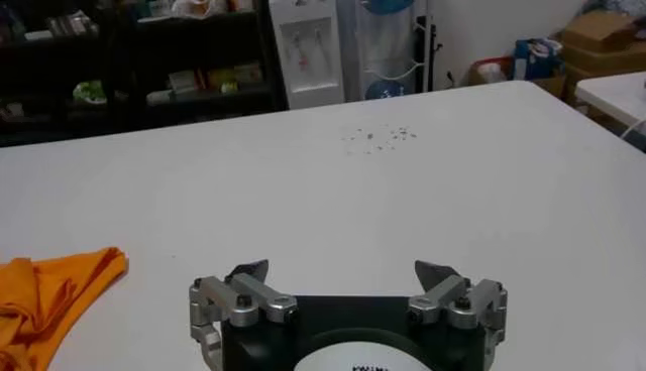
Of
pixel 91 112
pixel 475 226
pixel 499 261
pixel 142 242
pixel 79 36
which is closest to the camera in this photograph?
pixel 499 261

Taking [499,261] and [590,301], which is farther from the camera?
[499,261]

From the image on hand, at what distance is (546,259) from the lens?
315 mm

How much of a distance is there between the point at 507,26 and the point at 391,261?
6.970ft

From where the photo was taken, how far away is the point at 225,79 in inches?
73.88

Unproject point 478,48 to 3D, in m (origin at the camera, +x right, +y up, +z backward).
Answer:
(0.920, 0.834, -1.985)

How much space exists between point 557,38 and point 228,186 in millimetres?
2219

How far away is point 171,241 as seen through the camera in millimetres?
405

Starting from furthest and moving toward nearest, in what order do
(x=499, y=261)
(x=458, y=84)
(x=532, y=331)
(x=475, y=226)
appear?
(x=458, y=84) → (x=475, y=226) → (x=499, y=261) → (x=532, y=331)

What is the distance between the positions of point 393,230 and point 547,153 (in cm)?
25.8

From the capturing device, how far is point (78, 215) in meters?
0.475

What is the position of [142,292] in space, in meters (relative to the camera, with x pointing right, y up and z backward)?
(-0.193, -0.112, -0.345)

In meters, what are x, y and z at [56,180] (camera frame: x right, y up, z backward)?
(-0.469, 0.010, -0.567)

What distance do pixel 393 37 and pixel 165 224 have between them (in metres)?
1.843

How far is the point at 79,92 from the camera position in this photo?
173.0 cm

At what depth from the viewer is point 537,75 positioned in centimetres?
182.1

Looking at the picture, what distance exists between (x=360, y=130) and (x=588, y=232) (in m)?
0.344

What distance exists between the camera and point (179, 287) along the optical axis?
34.5cm

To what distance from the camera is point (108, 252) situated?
0.375 meters

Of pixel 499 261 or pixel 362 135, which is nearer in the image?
pixel 499 261

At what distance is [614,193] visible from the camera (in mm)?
373

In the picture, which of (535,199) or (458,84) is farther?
(458,84)

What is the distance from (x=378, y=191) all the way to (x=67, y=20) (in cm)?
191.8
